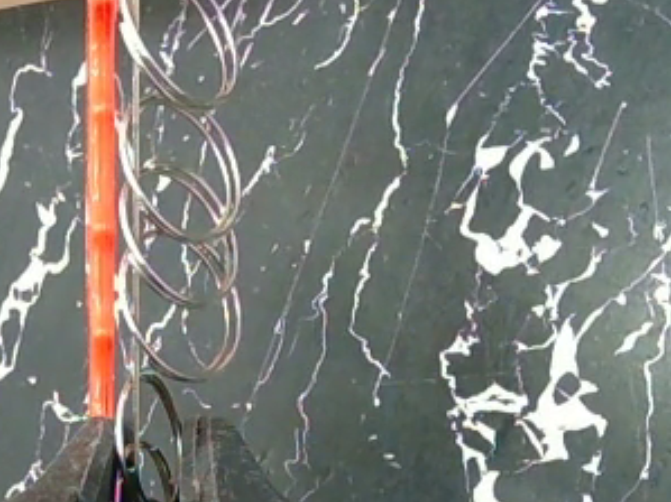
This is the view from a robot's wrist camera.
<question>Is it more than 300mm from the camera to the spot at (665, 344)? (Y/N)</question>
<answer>N</answer>
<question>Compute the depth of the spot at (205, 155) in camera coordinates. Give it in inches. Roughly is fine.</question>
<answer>It's 13in away.</answer>
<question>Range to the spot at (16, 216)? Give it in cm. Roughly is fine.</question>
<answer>That's 37cm.</answer>
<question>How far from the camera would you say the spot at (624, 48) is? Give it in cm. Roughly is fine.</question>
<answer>Approximately 27cm.</answer>
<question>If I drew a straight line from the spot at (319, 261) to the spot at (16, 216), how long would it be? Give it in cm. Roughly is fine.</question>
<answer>About 15cm, straight-line.</answer>
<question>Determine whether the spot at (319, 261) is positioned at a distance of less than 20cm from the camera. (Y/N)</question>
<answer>N</answer>
